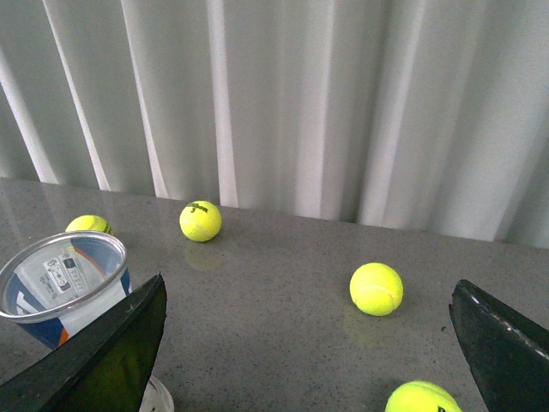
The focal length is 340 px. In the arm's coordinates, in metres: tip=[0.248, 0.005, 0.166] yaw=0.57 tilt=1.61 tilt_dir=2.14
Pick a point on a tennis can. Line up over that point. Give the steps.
Tennis can: pixel (64, 288)
Going straight down, the gripper lands: below the image
Offset right in the image ~ -0.162 m
Offset up in the image ~ 0.113 m
Image right, in the arm's axes = (cos(yaw), sin(yaw)) = (cos(0.57), sin(0.57)) = (0.842, 0.540)
Image up, in the arm's axes = (-sin(yaw), cos(yaw)) = (-0.540, 0.842)
Move = offset right * image right + offset up * image up = -0.162 * (0.842, 0.540) + 0.113 * (-0.540, 0.842) = (-0.197, 0.008) m
Goal = tip + move = (0.248, 0.005) + (-0.197, 0.008) = (0.051, 0.013) m
Distance to move = sqrt((-0.197)**2 + 0.008**2) = 0.197 m
Lined up before the move (within 0.02 m)? 0.197 >= 0.02, so no
